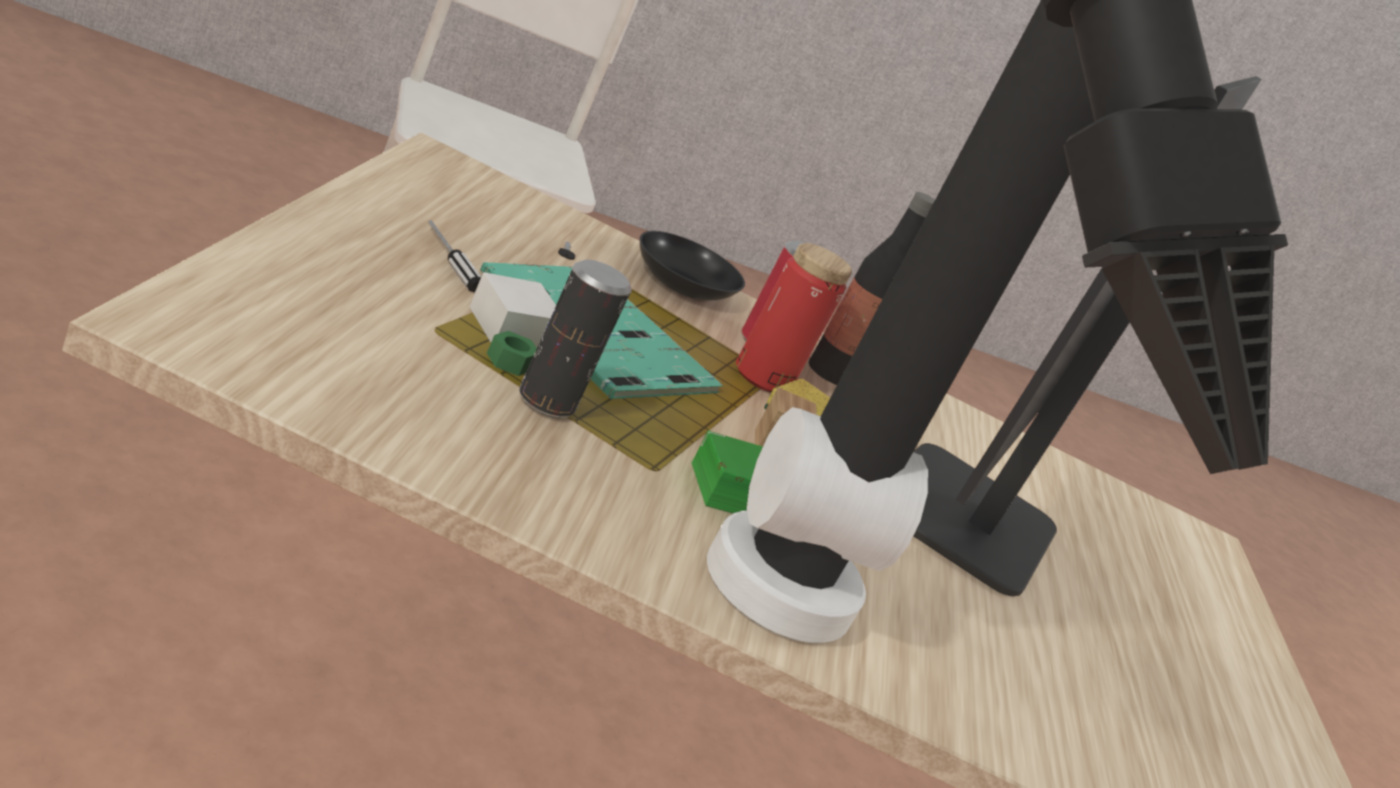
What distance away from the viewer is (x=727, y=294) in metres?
1.505

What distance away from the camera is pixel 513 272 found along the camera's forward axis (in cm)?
134.0

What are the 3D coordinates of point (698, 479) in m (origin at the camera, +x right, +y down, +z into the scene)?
(-0.001, 0.075, 1.152)

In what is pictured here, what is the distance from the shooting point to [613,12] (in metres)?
2.984

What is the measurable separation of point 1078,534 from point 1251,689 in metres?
0.236

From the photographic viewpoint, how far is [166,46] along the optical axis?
371.1 cm

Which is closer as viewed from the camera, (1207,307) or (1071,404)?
(1207,307)

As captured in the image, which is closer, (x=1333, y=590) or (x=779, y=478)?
(x=779, y=478)

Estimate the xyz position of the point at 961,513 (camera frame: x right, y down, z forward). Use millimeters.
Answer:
(263, 120, 1316)

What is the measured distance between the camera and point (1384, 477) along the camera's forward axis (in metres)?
5.320

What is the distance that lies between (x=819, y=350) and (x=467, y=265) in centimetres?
42.6

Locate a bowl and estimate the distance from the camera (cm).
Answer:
(689, 266), 158.8 cm

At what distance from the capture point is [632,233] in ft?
13.618

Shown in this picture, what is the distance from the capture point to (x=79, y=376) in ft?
7.523

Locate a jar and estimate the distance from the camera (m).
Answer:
[793, 317], 1.343 m

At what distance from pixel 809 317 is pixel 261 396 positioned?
0.578m

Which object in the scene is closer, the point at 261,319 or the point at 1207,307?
the point at 1207,307

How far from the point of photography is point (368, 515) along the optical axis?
2.313 m

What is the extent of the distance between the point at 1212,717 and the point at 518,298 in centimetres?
74.5
